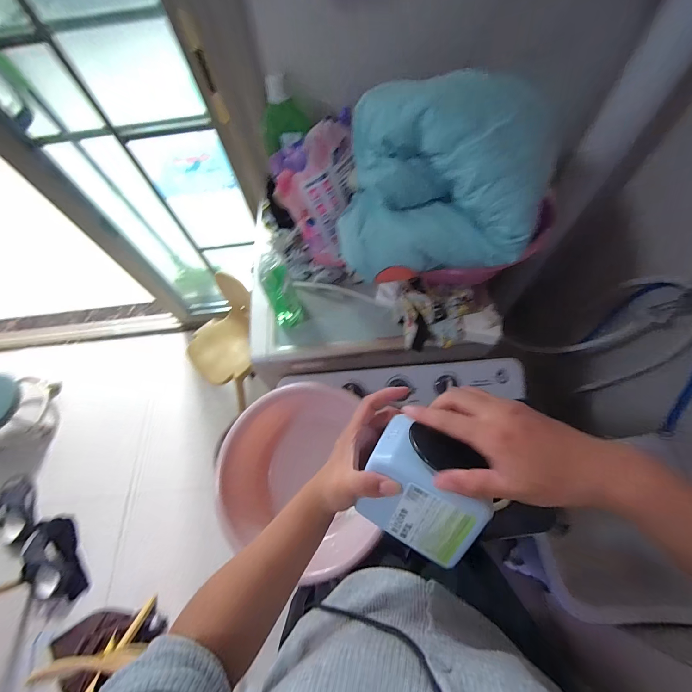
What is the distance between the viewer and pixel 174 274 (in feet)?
5.185

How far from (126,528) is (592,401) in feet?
6.064

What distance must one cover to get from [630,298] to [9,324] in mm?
2713

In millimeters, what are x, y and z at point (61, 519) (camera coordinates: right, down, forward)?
(-1161, 708, 1271)

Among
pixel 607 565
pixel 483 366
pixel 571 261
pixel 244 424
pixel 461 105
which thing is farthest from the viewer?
pixel 571 261

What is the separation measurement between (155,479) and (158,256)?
1024 millimetres

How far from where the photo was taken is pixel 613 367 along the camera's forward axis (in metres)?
0.945

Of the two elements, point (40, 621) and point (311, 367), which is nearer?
point (311, 367)

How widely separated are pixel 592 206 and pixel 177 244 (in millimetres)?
1641

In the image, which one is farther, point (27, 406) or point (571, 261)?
point (27, 406)

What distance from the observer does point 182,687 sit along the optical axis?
9.37 inches

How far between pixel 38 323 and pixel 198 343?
43.64 inches

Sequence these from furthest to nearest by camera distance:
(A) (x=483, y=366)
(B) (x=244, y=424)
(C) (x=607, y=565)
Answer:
1. (C) (x=607, y=565)
2. (A) (x=483, y=366)
3. (B) (x=244, y=424)

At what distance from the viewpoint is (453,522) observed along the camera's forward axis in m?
0.255

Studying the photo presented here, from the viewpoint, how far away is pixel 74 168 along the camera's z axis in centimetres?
97.5

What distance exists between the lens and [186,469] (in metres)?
1.513

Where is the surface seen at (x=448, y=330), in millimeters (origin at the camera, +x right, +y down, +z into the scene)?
(208, -31, 628)

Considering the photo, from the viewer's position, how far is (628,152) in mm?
798

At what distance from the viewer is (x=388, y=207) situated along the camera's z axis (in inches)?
20.41

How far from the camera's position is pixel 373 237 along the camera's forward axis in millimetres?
529

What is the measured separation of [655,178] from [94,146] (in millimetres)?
1604

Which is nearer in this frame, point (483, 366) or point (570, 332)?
point (483, 366)

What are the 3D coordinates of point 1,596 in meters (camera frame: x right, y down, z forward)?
(-1.278, 0.930, 1.154)
